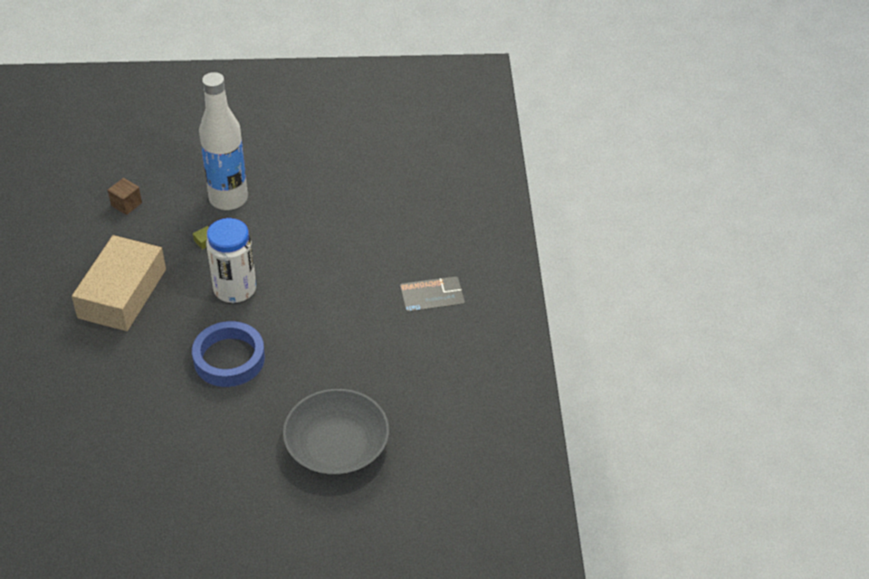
> How distant is the point at <163, 469> from the card at pixel <432, 293>? Use m. Round it.
~0.5 metres
> What's the depth to the bowl at pixel <336, 431>? Use m. Round it.
~1.8 metres
> Can you tell if the jar at pixel <231, 261> is closer to the camera than the point at <596, 382>?
yep
